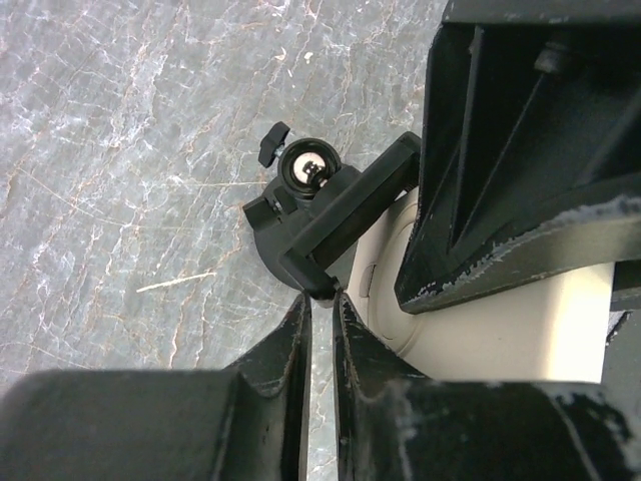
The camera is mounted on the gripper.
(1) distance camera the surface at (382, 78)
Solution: The camera is 350 mm from the surface at (382, 78).
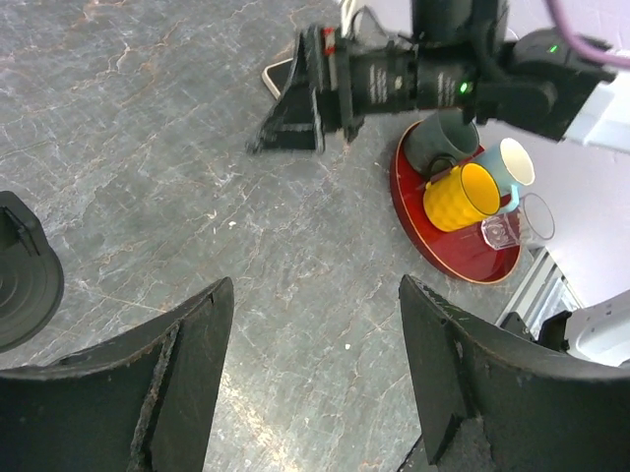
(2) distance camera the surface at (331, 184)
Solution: The camera is 545 mm from the surface at (331, 184).
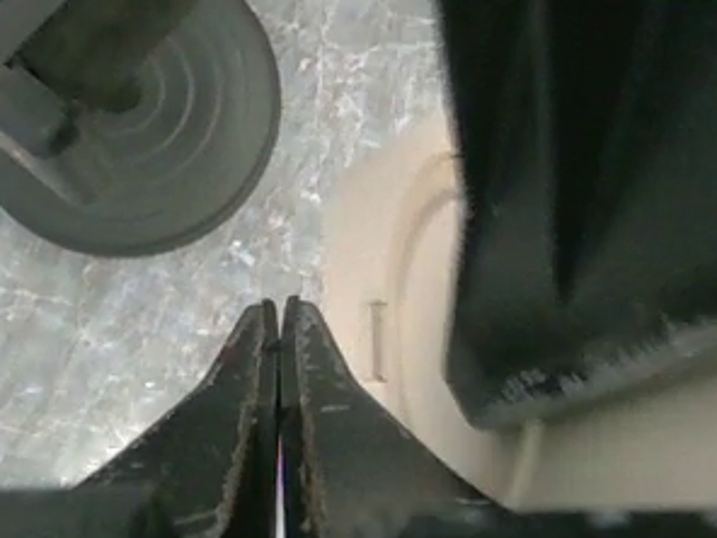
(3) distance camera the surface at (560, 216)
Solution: The camera is 91 mm from the surface at (560, 216).
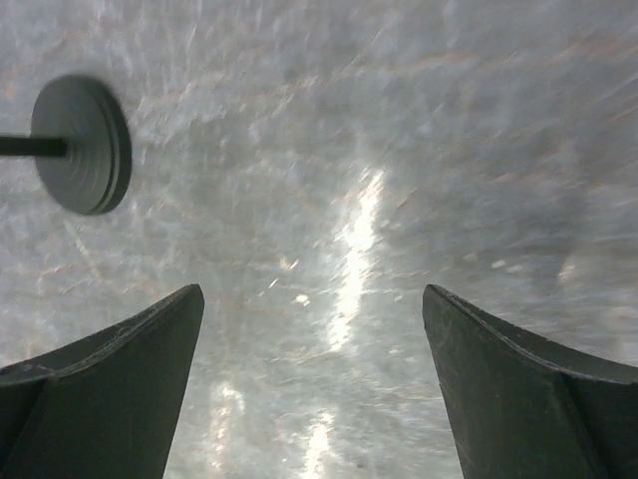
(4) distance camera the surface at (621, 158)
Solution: The camera is 162 mm from the surface at (621, 158).
